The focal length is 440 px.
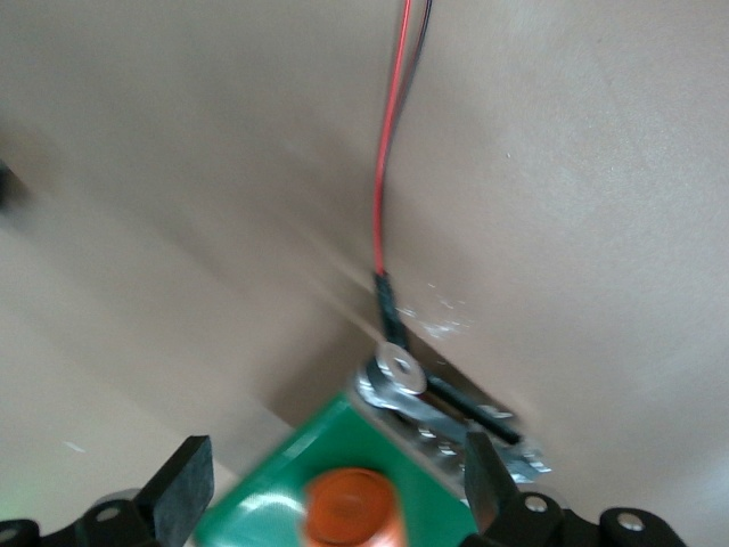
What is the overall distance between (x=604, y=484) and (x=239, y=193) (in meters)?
0.291

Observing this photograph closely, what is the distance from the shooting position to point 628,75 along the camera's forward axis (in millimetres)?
197

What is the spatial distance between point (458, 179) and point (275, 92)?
0.340 feet

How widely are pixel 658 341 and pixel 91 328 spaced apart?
0.358m

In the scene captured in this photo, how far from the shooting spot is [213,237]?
26.2 cm

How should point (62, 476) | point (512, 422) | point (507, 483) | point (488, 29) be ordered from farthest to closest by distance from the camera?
point (62, 476) > point (512, 422) > point (488, 29) > point (507, 483)

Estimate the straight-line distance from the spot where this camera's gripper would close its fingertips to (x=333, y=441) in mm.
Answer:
59

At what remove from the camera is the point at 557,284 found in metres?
0.238

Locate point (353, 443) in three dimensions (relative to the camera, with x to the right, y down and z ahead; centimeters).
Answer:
(-0.7, 8.2, 21.8)

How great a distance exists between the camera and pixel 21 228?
0.282 meters

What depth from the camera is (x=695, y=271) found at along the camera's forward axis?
0.224 m

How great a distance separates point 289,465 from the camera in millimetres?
233

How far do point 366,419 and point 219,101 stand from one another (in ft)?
0.585

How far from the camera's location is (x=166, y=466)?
0.416ft

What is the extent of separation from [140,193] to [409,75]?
0.168 m

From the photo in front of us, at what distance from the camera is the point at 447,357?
266 millimetres

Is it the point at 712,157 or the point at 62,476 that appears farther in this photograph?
the point at 62,476

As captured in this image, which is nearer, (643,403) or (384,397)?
(384,397)

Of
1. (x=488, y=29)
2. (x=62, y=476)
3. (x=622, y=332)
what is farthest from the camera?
(x=62, y=476)

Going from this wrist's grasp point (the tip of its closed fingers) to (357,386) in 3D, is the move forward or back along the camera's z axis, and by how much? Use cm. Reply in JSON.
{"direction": "forward", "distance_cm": 4.3}

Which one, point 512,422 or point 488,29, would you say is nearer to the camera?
point 488,29

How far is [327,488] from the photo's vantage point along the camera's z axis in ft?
0.757

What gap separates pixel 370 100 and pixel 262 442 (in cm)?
24.2

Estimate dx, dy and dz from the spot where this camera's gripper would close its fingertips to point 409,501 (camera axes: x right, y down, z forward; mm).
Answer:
(31, 52, 60)

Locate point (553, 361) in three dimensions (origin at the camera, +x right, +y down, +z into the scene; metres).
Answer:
(0.107, 0.048, 0.256)

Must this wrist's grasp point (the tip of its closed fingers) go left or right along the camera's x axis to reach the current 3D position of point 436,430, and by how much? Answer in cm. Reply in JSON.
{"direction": "right", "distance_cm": 4.3}

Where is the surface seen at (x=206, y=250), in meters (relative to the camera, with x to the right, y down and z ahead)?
(-0.097, -0.017, 0.265)
